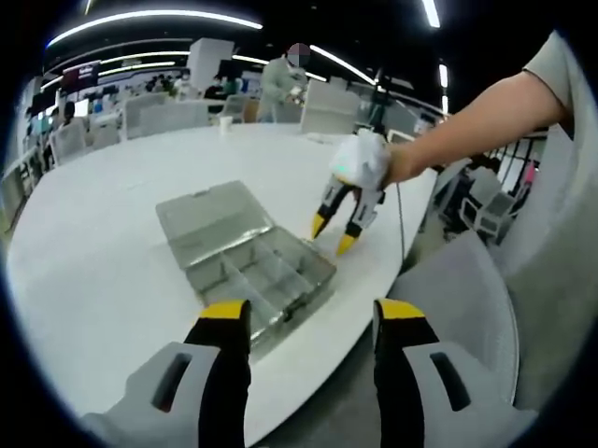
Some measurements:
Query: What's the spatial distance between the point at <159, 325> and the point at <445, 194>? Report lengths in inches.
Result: 123.3 inches
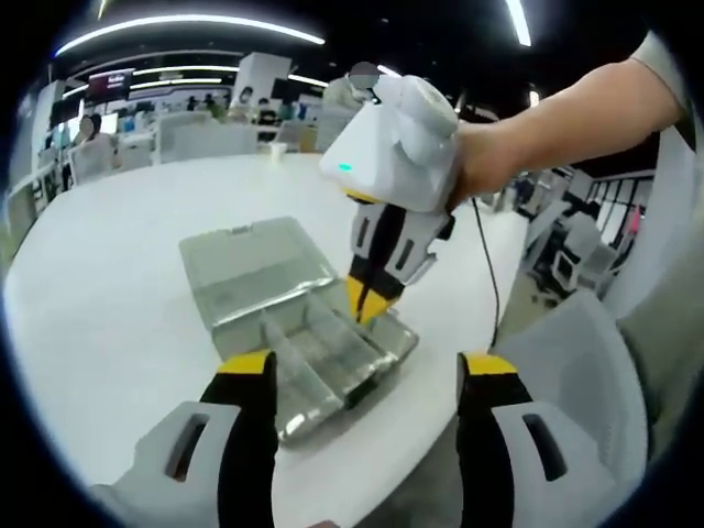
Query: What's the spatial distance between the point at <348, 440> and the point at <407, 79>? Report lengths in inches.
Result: 10.1 inches
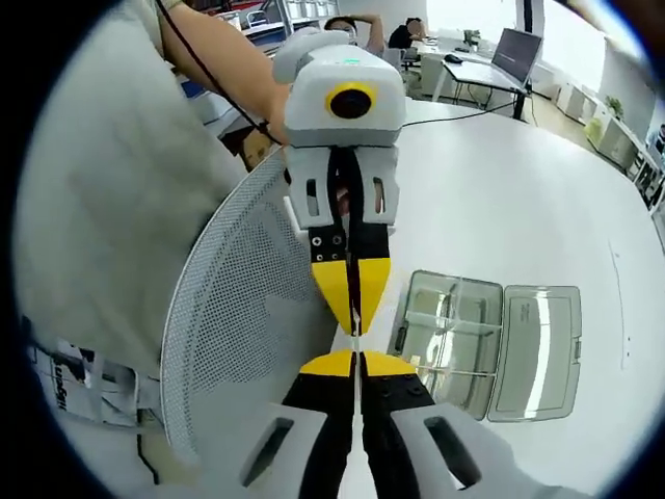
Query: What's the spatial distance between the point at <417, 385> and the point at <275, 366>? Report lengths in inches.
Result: 9.1 inches
